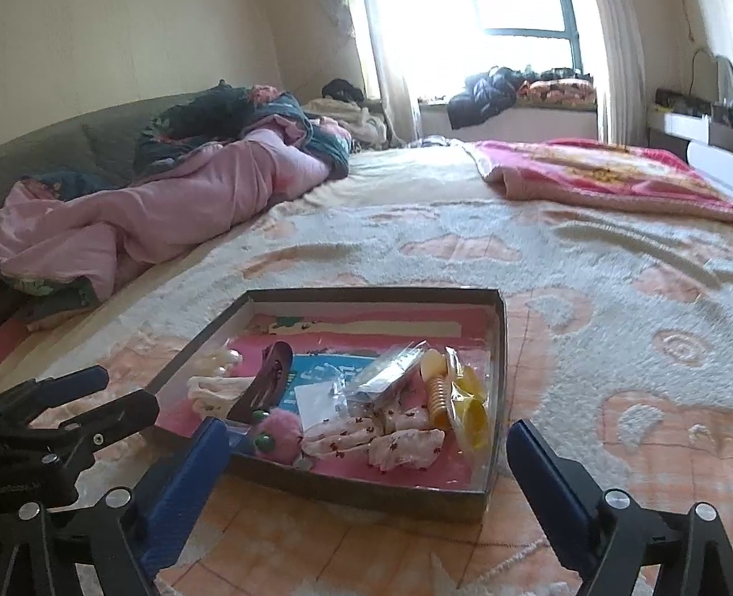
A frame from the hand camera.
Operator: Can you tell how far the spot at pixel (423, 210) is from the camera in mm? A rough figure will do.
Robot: 702 mm
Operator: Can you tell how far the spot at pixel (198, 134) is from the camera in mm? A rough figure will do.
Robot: 1152 mm
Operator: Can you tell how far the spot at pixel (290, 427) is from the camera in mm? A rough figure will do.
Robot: 238 mm
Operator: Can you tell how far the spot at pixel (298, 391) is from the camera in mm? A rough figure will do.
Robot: 293 mm
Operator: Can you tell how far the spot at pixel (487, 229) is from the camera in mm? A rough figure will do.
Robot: 568 mm
